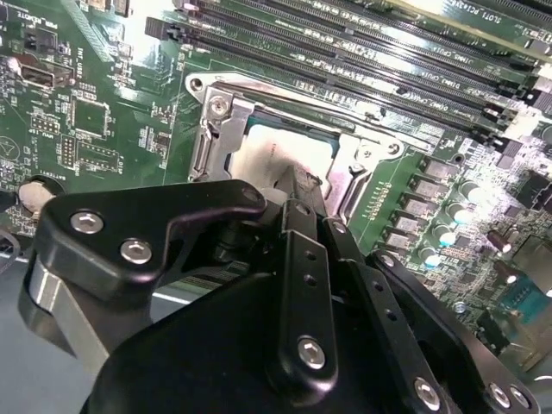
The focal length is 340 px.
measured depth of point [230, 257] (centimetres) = 11
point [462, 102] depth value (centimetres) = 15
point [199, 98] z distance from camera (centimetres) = 15
